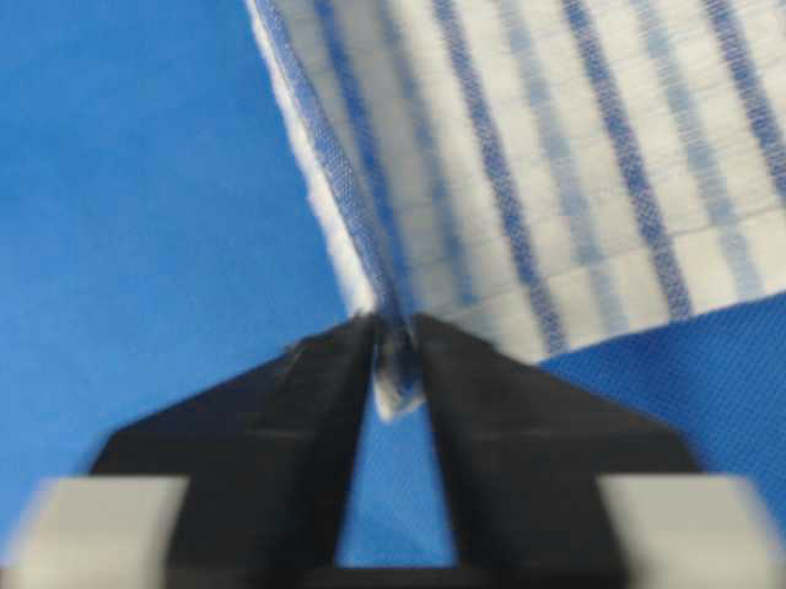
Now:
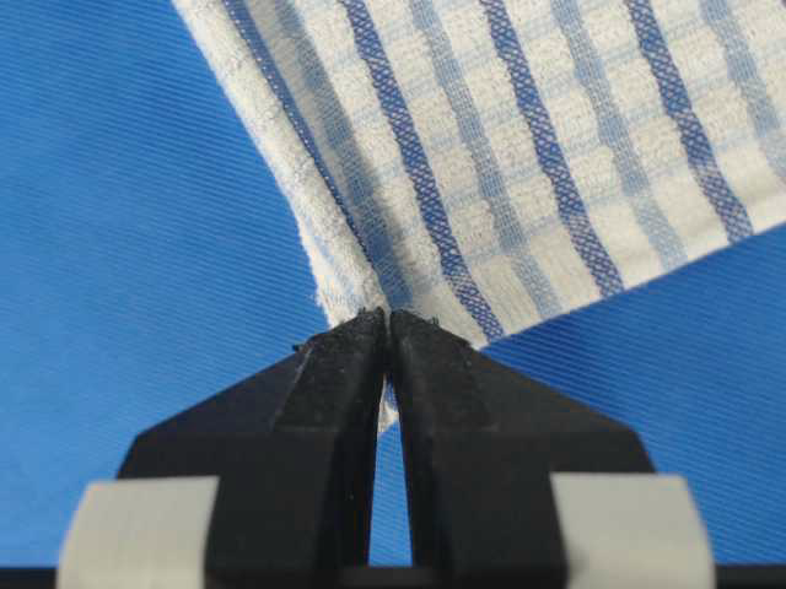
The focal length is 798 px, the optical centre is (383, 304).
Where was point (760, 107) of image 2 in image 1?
out of view
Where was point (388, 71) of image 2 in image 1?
[465, 54]
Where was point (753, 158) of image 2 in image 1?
out of view
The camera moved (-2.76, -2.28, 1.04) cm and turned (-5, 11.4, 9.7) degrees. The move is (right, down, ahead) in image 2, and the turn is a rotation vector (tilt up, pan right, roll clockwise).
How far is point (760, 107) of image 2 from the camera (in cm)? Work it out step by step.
Same point in image 1: out of view, so can't triangulate
Estimated depth ≈ 16.8 cm
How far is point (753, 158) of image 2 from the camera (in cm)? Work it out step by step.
Same point in image 1: out of view, so can't triangulate
Estimated depth ≈ 17.0 cm
